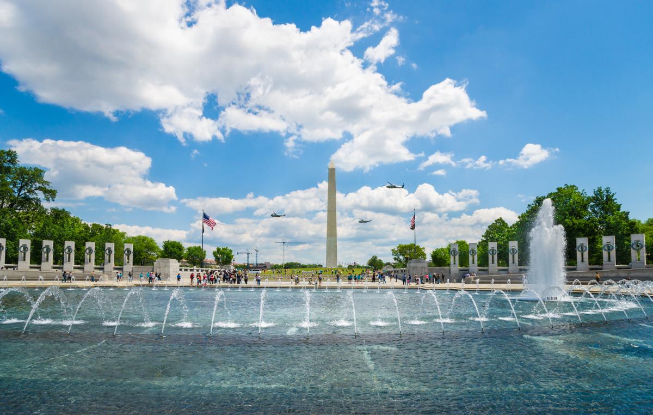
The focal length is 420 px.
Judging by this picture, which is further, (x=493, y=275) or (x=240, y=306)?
(x=493, y=275)

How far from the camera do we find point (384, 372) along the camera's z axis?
34.4 ft

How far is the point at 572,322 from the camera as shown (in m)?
18.9

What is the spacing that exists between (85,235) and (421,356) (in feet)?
247

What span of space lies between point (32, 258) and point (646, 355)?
241ft

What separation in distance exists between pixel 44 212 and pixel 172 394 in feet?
234

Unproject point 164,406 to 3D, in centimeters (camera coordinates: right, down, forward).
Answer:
(-305, 375, 801)

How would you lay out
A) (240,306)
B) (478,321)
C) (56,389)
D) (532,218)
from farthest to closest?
(532,218) → (240,306) → (478,321) → (56,389)

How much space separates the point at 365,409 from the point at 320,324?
34.3 ft

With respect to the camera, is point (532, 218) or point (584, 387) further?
point (532, 218)

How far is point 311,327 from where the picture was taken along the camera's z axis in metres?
17.5

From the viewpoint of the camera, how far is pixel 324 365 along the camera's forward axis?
11.1 metres

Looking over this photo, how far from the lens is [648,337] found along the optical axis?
15594 millimetres

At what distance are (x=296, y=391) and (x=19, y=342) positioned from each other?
35.2 ft

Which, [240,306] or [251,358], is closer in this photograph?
[251,358]

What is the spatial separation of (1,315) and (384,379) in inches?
775

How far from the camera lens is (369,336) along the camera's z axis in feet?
50.5

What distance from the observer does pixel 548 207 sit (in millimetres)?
39781

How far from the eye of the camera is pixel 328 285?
156ft

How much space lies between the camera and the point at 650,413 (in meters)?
7.89

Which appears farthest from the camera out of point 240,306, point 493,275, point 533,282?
point 493,275

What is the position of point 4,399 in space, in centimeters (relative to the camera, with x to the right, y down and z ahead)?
(-634, 378, 837)

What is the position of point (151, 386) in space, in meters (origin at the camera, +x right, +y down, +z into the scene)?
(-3.85, 3.92, 9.30)
